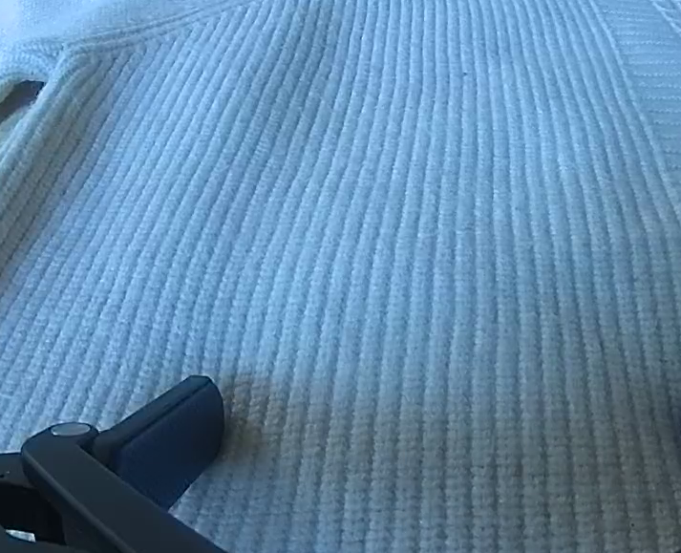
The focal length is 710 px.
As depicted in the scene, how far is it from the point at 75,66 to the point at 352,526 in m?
0.186

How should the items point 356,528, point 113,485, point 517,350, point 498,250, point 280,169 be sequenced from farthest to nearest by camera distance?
point 280,169
point 498,250
point 517,350
point 356,528
point 113,485

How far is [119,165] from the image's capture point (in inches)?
8.26

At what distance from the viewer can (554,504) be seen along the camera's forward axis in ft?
0.408

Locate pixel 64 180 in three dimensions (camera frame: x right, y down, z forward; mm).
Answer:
(-84, -27, 205)

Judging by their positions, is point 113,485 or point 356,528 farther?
point 356,528

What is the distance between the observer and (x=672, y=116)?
0.214m

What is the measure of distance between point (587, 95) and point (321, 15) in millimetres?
115

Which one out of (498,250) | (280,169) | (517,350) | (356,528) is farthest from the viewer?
(280,169)

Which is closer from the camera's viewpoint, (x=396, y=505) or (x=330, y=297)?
(x=396, y=505)

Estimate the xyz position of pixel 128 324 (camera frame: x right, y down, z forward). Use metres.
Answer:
(-0.051, 0.012, 0.168)

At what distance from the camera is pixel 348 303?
167mm

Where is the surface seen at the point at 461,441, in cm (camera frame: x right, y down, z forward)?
(2.3, 3.3, 13.7)

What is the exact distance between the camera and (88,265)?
18.2cm

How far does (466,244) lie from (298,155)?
62 mm

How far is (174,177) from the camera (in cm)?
20.5

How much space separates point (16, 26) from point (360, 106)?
0.197 metres

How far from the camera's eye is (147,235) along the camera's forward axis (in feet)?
0.621

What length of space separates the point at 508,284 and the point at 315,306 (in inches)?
1.80

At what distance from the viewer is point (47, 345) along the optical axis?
0.165m

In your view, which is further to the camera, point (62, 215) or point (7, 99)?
point (7, 99)

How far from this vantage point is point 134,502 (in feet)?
0.264

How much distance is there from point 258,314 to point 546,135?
0.346 feet
